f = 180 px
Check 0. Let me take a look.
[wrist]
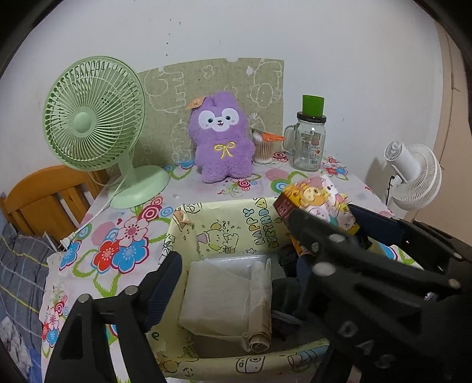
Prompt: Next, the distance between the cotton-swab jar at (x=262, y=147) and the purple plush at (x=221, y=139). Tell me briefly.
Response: Approximately 11.9 centimeters.

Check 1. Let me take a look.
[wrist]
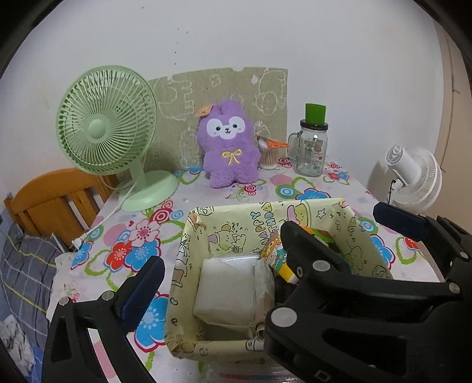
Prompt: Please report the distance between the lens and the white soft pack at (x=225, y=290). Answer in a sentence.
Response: I'd estimate 15.9 centimeters.

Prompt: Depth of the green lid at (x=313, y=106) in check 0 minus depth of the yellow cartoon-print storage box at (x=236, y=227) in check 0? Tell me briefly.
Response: About 13.5 centimeters further away.

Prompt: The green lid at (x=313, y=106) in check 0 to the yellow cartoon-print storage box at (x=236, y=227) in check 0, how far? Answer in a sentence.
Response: It comes to 32.4 centimeters.

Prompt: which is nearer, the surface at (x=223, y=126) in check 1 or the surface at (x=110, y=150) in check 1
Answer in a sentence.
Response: The surface at (x=110, y=150) in check 1 is in front.

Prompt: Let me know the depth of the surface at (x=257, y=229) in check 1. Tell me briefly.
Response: About 21.8 centimeters from the camera.

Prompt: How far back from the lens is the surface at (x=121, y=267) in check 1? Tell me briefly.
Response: Maybe 24.9 centimeters.

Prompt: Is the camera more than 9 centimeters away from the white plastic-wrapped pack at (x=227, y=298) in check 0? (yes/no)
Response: yes

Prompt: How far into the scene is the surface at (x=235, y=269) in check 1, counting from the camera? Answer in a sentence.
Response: I'd say 19.0 centimeters.

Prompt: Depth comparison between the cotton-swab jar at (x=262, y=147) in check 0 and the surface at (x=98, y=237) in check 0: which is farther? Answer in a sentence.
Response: My answer is the cotton-swab jar at (x=262, y=147) in check 0.

